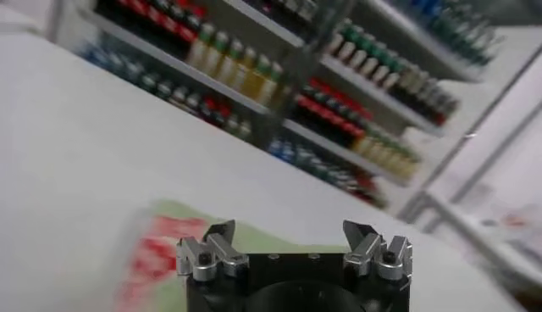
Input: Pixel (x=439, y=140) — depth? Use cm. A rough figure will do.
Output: I'd say 165 centimetres.
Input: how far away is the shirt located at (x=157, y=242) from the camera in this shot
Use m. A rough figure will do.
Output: It's 0.26 metres away.
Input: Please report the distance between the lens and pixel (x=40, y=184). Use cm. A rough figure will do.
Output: Its depth is about 24 centimetres.
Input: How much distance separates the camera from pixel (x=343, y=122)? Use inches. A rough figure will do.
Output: Approximately 59 inches.
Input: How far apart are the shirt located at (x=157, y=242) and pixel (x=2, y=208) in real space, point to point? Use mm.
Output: That's roughly 114 millimetres.
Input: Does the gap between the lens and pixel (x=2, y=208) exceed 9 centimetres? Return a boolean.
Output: True
